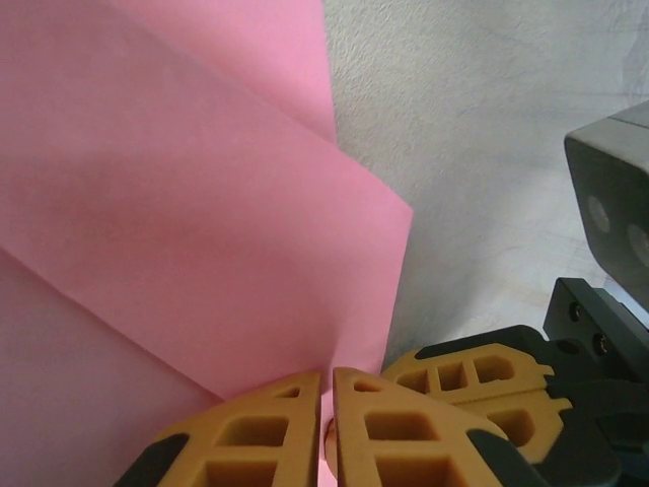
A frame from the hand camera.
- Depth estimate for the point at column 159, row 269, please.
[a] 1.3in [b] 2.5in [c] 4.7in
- b
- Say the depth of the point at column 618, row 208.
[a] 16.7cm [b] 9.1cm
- b
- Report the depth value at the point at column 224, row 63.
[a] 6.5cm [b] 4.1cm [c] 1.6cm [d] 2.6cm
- a
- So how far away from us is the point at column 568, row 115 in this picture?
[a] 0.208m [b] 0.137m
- a
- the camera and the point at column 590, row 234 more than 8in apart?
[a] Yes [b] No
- b
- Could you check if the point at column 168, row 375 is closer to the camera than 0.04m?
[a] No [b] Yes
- a
